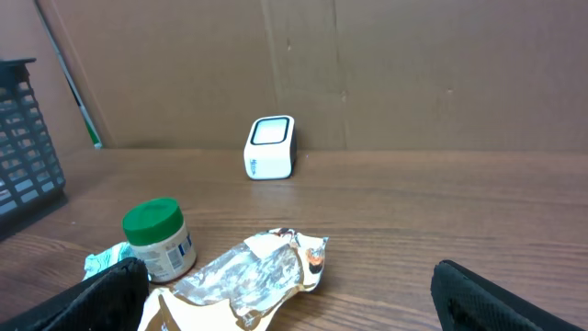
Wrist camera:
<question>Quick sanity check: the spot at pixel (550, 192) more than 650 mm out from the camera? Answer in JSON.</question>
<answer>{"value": false}</answer>
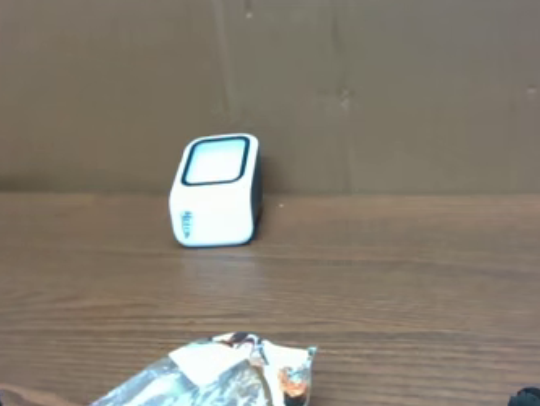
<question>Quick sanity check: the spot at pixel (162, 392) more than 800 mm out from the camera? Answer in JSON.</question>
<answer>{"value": false}</answer>
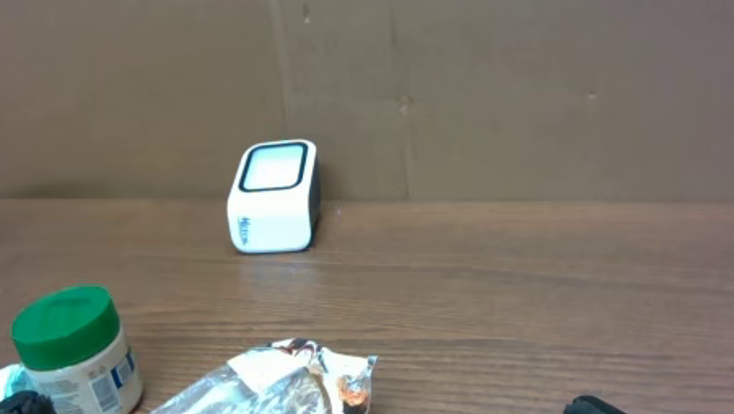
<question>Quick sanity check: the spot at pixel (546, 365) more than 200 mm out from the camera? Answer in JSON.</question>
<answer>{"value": true}</answer>
